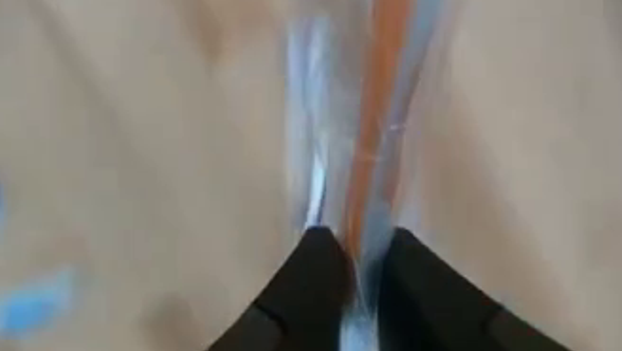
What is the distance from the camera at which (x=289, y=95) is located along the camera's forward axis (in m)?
0.252

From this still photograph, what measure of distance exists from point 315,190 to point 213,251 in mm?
53

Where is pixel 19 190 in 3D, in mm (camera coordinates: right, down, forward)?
(-120, 6, 252)

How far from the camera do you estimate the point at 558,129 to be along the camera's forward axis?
26.6 cm

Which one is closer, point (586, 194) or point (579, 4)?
point (579, 4)

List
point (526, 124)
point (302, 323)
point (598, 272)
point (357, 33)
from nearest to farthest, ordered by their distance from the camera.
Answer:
point (302, 323) → point (357, 33) → point (526, 124) → point (598, 272)

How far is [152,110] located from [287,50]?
0.196 feet

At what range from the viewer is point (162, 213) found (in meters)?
0.261

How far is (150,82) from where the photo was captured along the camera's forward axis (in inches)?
9.67

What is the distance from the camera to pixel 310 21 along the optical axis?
244 mm

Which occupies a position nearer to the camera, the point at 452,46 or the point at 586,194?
the point at 452,46

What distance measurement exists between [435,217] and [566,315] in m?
0.082

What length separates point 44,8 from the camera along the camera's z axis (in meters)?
0.234

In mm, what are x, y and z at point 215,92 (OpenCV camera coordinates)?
(-39, -34, 249)

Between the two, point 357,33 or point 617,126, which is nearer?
point 357,33

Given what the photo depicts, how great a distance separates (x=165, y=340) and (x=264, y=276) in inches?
2.10

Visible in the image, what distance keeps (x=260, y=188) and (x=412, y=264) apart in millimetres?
175

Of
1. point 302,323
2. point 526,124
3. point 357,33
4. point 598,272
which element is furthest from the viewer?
point 598,272

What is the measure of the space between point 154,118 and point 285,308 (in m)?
0.189

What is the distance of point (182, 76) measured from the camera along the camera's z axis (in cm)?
24.6

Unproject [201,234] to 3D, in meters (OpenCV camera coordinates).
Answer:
(-0.047, 0.025, 0.265)

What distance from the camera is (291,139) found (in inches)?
10.10

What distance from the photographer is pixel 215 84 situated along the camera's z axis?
24.8 cm
